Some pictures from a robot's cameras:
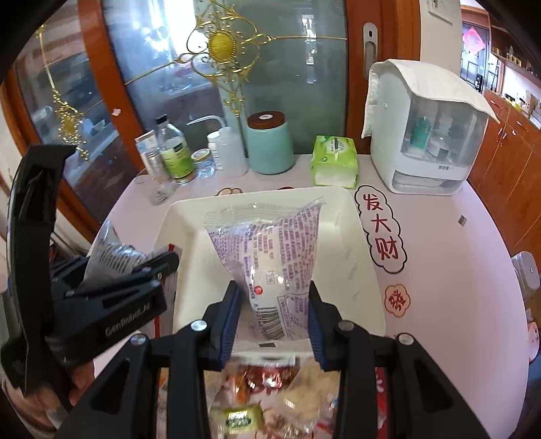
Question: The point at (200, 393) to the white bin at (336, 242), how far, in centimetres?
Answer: 34

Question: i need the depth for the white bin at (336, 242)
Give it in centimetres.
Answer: 36

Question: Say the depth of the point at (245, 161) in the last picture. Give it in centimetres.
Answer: 50

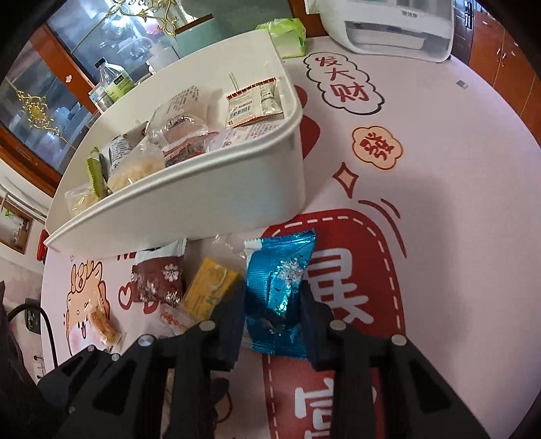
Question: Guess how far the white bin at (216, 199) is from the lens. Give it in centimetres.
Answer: 11

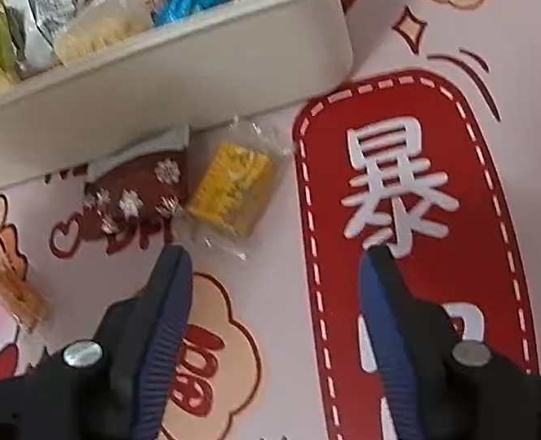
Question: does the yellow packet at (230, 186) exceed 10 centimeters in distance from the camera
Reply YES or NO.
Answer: YES

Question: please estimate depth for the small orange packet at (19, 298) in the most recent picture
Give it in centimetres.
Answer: 27

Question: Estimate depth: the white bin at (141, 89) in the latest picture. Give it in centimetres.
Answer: 23

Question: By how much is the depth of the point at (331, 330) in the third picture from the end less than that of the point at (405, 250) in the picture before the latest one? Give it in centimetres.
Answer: 5

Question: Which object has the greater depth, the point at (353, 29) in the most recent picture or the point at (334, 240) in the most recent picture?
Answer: point at (353, 29) in the most recent picture

